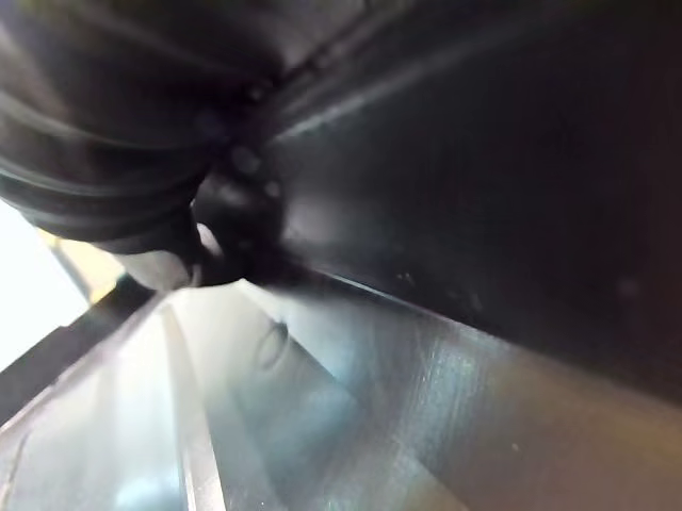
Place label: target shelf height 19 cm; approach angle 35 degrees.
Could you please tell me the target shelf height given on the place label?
The target shelf height on the label is 19 cm.

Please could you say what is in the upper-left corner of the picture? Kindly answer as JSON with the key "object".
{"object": "a dark, rounded object with curved ridges, possibly a hose or part of the gripper"}

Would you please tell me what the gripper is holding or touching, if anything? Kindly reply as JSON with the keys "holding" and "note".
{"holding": null, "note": "No object can be clearly seen in the gripper's grasp, and the view is too close and blurry to tell whether it is touching anything."}

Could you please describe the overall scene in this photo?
This is a blurry close-up with a dark, ribbed, rounded object at the upper left and a large, very dark surface filling the upper right. Below them are shiny, greyish surfaces with reflections and streaks, meeting along angled edges. A bright white area with a bit of yellow shows at the left edge.

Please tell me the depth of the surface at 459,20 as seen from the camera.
3.8 centimetres

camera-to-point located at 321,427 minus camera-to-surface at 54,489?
-2.2 centimetres

